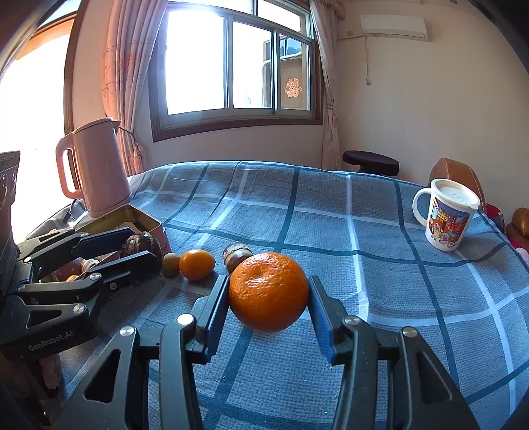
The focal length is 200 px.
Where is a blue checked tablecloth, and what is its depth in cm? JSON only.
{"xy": [330, 215], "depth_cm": 34.0}
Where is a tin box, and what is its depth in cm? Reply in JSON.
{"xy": [145, 219], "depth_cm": 27.2}
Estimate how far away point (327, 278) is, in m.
0.218
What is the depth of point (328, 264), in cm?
23.9
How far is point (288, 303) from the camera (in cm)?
9.5
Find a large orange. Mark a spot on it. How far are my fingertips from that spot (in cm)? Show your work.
Where the fingertips would meet: pixel (268, 283), depth ~ 12.9 cm
Large orange: pixel (268, 291), depth ~ 9.6 cm
Ahead = object depth - fingertip depth = 9.6 - 12.9 = -3.3 cm
Right of the fingertips ~ 0.0 cm
Down from the fingertips ~ -0.5 cm
Distance = sqrt(ahead**2 + right**2 + down**2) = sqrt((-3.3)**2 + 0.0**2 + (-0.5)**2) = 3.3 cm
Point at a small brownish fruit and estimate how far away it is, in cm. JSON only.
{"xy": [170, 263], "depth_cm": 21.6}
